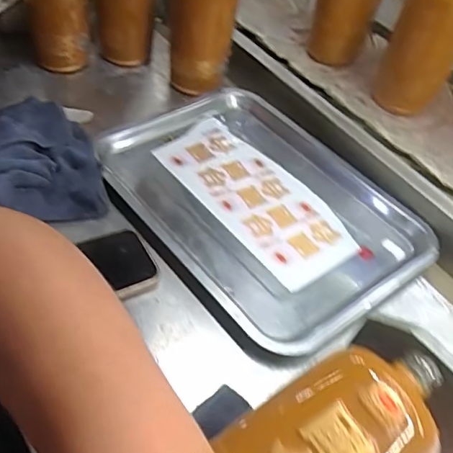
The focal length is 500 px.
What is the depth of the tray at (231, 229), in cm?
56.7
